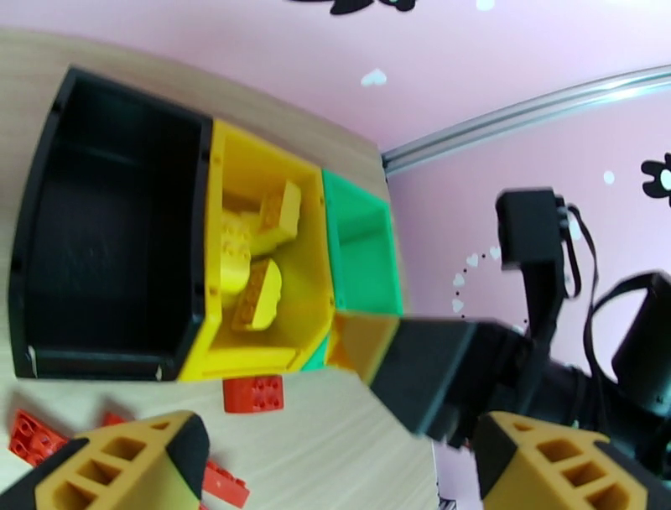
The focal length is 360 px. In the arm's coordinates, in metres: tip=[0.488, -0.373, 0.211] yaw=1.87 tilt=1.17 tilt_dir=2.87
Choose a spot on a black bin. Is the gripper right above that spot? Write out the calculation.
Black bin: at (109, 234)
Going straight down, the gripper lands at: (122, 396)
Gap right in the picture ≈ -0.033 m
Gap up in the picture ≈ 0.113 m
Picture right, in the arm's axes = (cos(yaw), sin(yaw)) = (cos(1.87), sin(1.87)) = (-0.295, 0.956)
Picture up, in the arm's axes = (-sin(yaw), cos(yaw)) = (-0.956, -0.295)
Move = gap right × picture right + gap up × picture up = -0.033 × (-0.295, 0.956) + 0.113 × (-0.956, -0.295) = (-0.098, -0.065) m
Target = tip + move = (0.488, -0.373) + (-0.098, -0.065) = (0.390, -0.438) m
Length of the move = √((-0.098)² + (-0.065)²) = 0.118 m
Lined up (within 0.02 m)? 0.118 ≥ 0.02, so no
